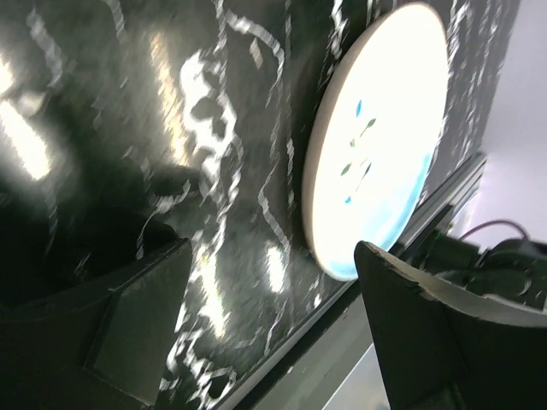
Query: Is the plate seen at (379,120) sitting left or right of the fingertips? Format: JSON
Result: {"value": "right"}
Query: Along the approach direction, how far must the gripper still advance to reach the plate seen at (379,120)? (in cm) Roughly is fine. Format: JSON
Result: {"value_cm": 13}
